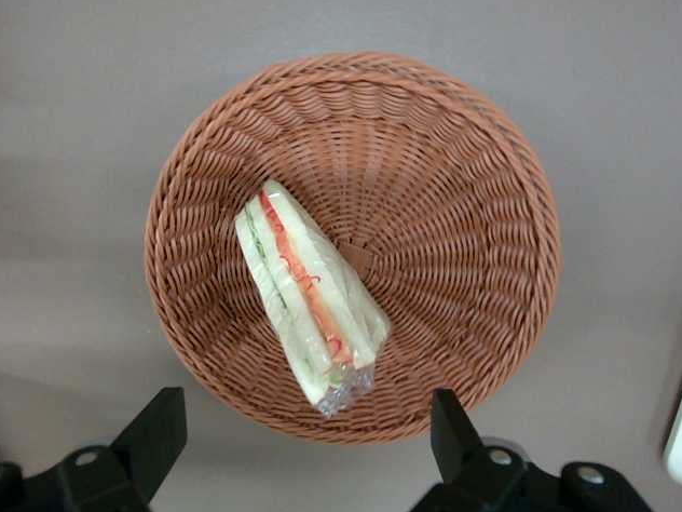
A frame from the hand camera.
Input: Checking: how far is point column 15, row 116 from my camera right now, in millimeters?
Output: About 318 millimeters
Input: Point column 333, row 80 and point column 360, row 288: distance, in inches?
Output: About 5.2 inches
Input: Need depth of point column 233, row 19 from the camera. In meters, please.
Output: About 0.296 meters
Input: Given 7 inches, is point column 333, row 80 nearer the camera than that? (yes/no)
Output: No
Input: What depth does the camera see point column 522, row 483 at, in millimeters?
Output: About 95 millimeters
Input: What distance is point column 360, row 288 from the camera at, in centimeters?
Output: About 28.3 centimeters
